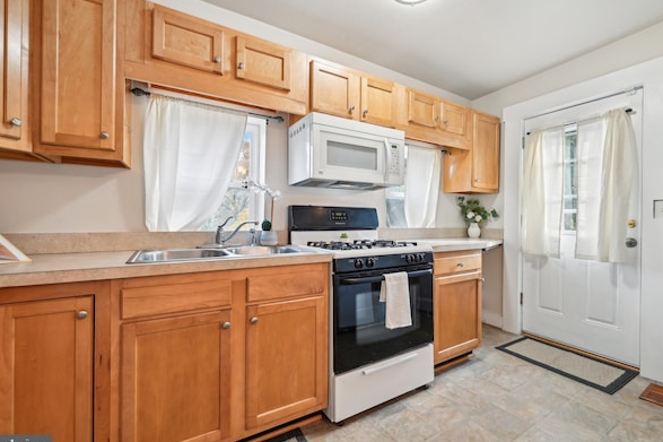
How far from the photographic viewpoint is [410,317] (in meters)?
1.86

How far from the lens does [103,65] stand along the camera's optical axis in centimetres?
141

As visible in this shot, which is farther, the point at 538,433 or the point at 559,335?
the point at 559,335

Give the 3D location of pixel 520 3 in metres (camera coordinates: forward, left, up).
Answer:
(1.91, -1.24, 1.42)

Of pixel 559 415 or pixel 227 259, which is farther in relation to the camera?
pixel 559 415

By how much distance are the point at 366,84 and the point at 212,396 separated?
7.00 feet

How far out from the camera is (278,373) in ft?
4.98

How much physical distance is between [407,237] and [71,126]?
252cm

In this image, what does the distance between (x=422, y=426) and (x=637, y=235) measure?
84.7 inches

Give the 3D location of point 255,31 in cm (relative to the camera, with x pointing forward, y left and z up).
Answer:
(213, 54, 137)

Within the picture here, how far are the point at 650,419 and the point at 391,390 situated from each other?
4.78 ft

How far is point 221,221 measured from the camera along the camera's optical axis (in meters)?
2.09

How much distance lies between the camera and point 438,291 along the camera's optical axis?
2135 millimetres

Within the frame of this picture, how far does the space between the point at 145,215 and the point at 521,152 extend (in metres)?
3.28

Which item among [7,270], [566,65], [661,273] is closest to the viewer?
[7,270]

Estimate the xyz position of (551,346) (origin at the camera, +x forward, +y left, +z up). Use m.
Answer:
(2.64, -1.99, -1.13)

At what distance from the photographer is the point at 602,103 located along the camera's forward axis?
7.80 ft

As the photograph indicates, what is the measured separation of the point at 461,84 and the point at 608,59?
1.13 m

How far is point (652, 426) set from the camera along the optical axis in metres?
1.61

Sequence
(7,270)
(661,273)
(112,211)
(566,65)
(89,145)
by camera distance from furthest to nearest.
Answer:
(566,65)
(661,273)
(112,211)
(89,145)
(7,270)

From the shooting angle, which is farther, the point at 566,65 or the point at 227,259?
the point at 566,65

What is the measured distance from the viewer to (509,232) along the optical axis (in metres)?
2.99

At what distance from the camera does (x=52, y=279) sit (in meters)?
1.07
